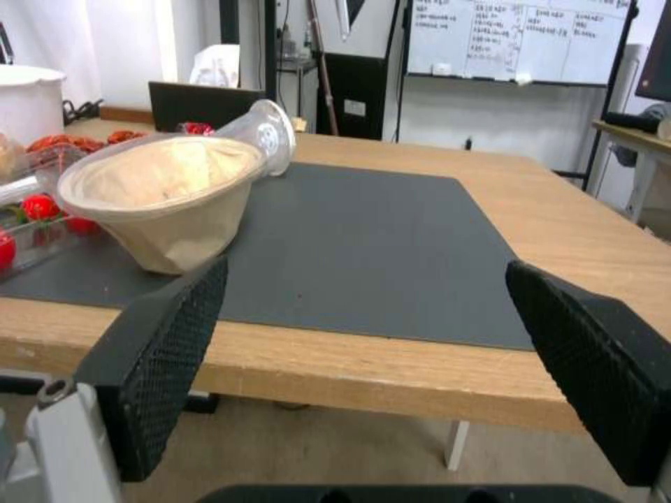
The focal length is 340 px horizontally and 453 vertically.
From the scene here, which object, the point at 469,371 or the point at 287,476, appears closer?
the point at 469,371

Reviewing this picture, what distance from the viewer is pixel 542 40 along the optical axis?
2.252 meters

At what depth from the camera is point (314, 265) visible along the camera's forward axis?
13.01 inches

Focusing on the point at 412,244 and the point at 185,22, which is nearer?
the point at 412,244

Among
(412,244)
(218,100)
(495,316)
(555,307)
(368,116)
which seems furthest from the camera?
(368,116)

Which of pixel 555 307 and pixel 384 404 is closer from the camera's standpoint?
pixel 555 307

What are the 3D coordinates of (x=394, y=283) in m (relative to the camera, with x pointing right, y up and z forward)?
(0.054, -0.018, 0.312)

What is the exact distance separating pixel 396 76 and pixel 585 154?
1637 mm

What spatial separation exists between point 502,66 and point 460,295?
247.9 cm

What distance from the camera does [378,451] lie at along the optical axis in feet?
3.462

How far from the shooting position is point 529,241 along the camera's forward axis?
400mm

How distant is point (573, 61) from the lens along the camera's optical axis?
230.6 centimetres

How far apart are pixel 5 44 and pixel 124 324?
0.885m

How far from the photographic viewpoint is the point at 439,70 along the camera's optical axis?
7.639ft

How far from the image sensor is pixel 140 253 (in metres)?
0.266

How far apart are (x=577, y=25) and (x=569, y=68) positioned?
200 mm

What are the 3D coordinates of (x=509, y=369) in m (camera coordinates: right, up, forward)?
(0.119, -0.058, 0.232)

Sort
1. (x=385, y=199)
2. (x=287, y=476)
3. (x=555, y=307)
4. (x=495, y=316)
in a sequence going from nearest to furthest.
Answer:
(x=555, y=307) < (x=495, y=316) < (x=385, y=199) < (x=287, y=476)

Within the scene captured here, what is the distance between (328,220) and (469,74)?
7.616 ft

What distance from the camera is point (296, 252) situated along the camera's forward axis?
349mm

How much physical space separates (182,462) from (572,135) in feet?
10.406

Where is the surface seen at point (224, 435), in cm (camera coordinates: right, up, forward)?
(-35.0, -41.8, 105.1)

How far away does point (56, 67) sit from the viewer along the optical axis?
2.556ft
